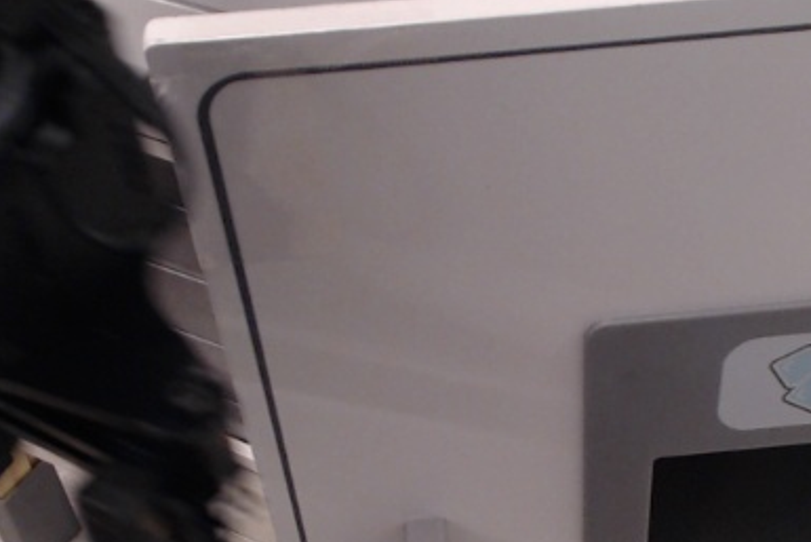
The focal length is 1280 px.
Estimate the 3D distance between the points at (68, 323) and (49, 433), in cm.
2.4
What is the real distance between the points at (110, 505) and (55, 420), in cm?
2.4
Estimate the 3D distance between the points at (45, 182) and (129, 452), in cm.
4.5
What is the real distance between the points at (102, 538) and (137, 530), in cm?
1.1
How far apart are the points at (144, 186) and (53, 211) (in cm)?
2.1
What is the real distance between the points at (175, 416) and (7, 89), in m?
0.053
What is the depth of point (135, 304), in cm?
21.6
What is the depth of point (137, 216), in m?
0.224
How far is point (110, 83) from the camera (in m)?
0.206
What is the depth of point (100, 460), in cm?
21.3
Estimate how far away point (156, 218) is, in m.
0.229
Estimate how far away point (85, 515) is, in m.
0.218
